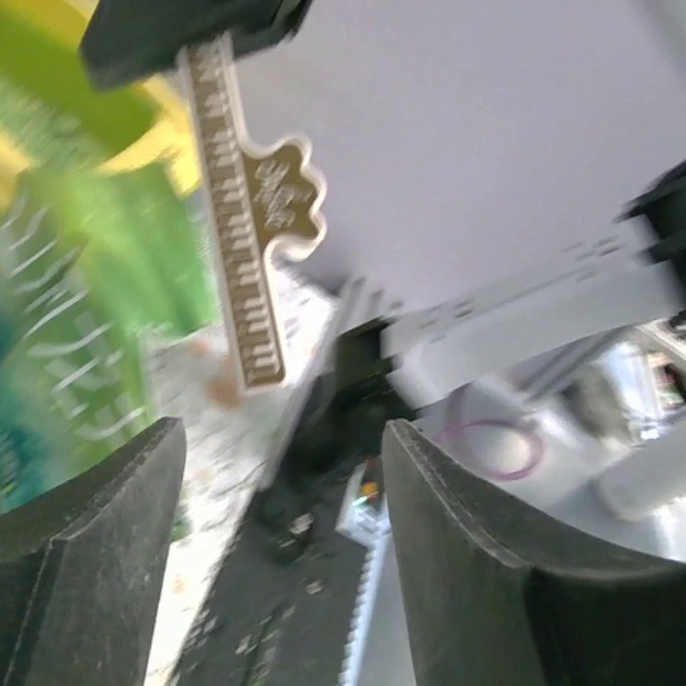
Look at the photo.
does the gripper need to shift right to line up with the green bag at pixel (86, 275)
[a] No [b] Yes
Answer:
[a] No
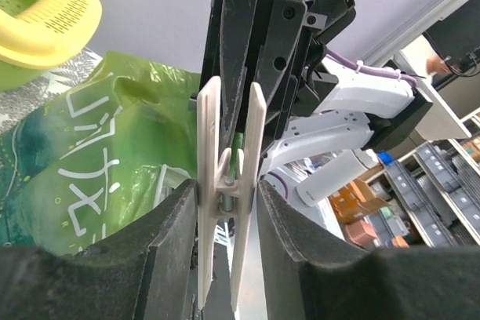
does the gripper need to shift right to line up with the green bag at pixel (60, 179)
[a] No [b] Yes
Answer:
[a] No
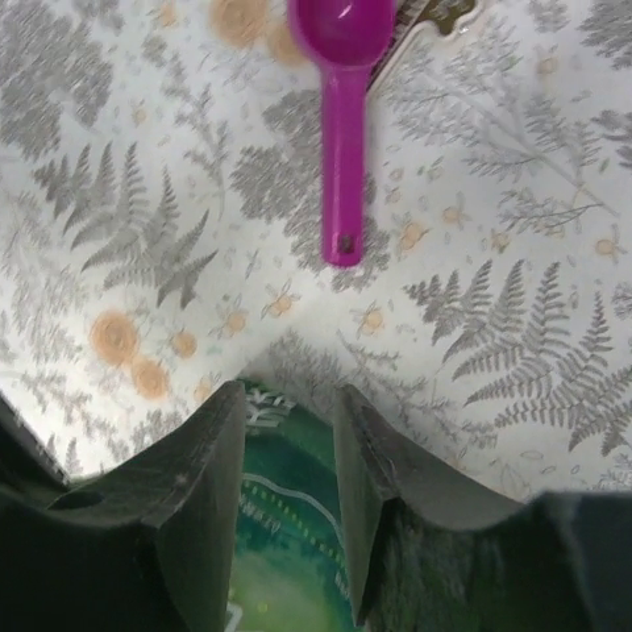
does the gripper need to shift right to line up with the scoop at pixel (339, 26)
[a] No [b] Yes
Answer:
[b] Yes
